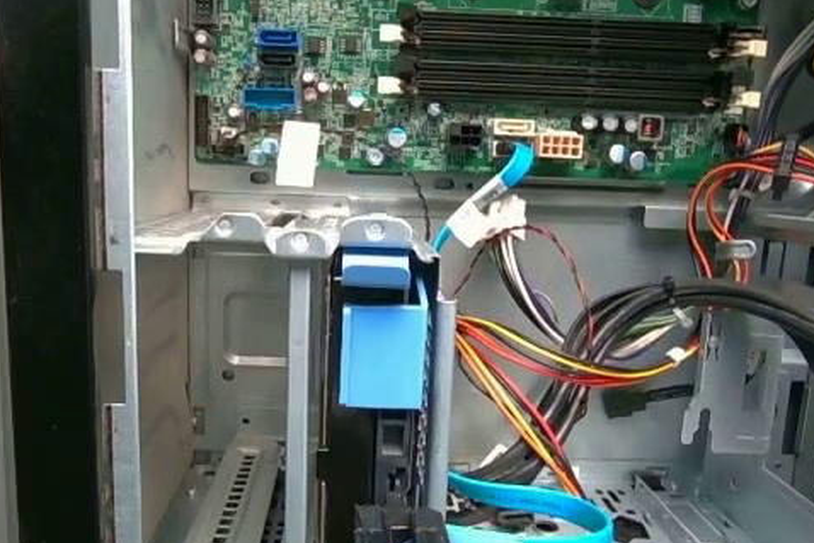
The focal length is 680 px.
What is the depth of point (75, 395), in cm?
15.1
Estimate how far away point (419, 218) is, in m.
0.313
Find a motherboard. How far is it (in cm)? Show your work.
Position in the image: (440, 12)
Opposite edges: (191, 21), (756, 21)
Apparent size = 756 - 191 = 565 px
Actual size: about 24.2 cm
Distance = focal length * actual size / apparent size = 680 * 24.2 / 565 = 29.1 cm
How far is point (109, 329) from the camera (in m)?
0.155
